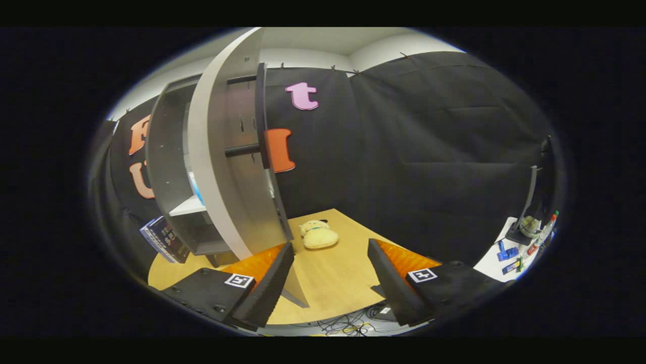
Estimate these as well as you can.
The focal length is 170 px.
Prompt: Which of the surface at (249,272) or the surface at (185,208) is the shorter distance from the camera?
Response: the surface at (249,272)

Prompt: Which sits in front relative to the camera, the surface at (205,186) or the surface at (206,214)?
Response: the surface at (205,186)

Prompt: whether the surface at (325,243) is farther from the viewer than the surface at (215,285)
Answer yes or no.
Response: yes

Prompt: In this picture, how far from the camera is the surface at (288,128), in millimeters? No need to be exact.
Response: around 948 millimetres

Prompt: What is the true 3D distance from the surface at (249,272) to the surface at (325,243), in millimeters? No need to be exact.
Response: around 614 millimetres

